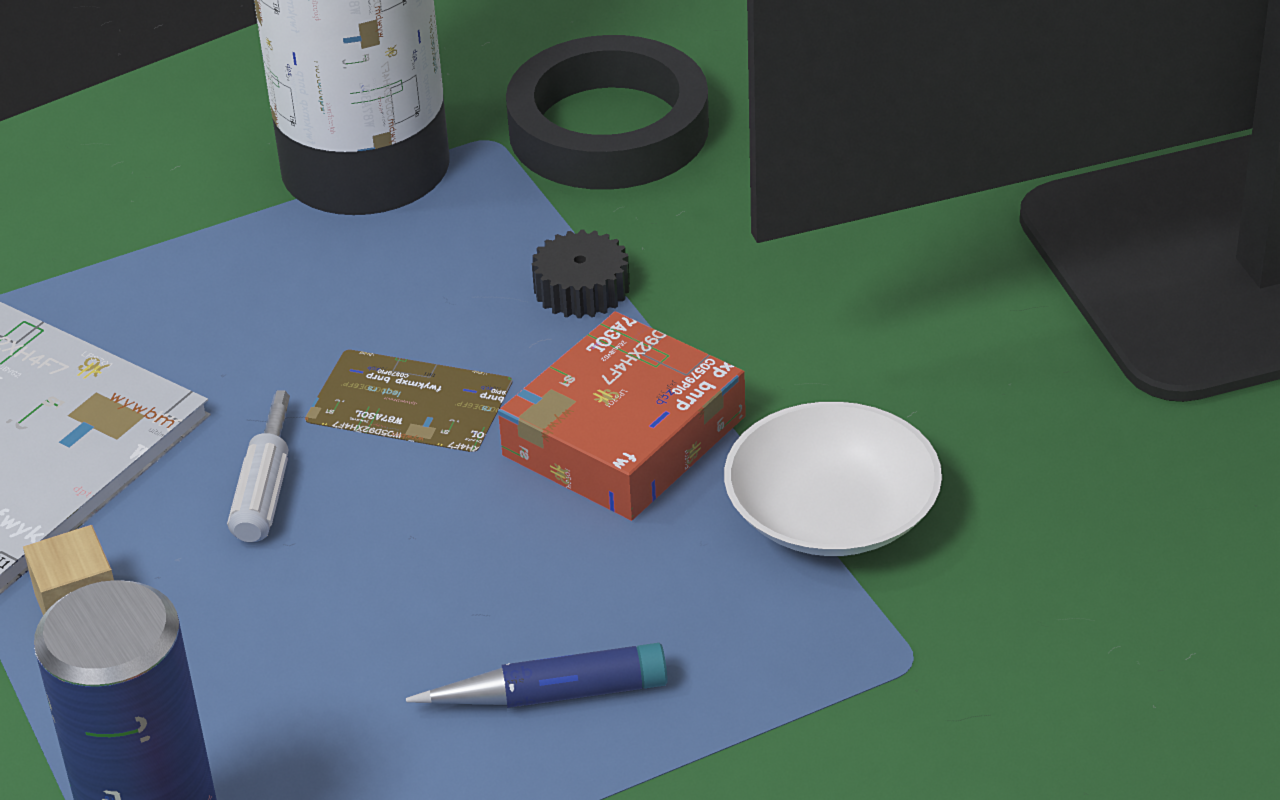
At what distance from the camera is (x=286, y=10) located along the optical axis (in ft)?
4.466

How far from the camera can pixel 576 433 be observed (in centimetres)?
126.0

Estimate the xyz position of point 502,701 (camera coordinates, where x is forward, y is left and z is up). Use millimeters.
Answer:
(1168, 57, -125)

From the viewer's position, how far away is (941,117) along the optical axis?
1.255 metres

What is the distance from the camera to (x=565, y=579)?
1.232 meters

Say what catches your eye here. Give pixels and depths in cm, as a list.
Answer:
- bowl [832, 477]: 126.9 cm
- card [409, 400]: 132.5 cm

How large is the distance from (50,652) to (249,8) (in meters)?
2.213

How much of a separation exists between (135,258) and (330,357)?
133mm

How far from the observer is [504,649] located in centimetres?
120.2

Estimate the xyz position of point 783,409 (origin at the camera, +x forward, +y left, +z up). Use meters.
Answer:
(1.275, -0.065, -0.004)

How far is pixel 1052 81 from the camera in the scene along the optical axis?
4.139ft

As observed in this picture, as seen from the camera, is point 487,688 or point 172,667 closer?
point 172,667

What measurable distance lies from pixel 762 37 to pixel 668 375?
0.570ft

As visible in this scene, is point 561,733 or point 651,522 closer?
point 561,733

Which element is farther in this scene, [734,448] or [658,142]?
[658,142]

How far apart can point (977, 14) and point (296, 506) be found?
37.4 centimetres

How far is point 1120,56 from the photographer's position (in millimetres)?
1265

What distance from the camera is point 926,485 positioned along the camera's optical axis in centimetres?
124.2
